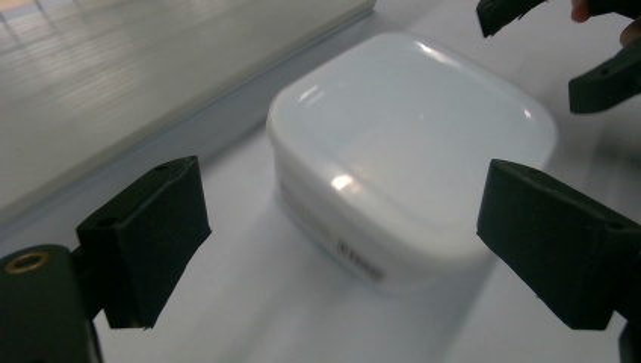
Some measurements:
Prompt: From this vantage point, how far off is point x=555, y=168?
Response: It's roughly 23.1 cm from the lens.

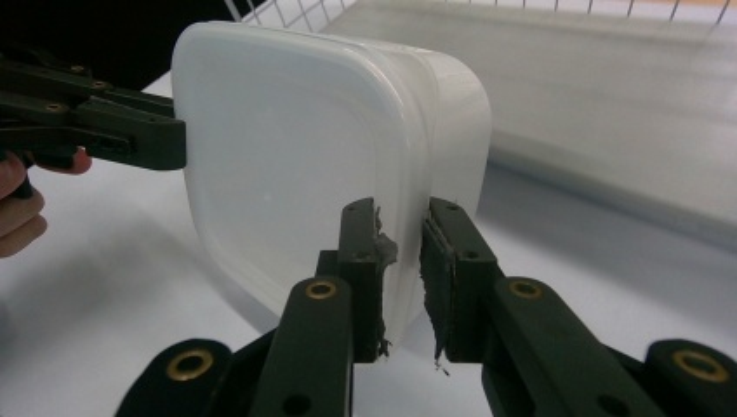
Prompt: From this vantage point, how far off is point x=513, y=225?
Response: It's roughly 21.0 cm from the lens.

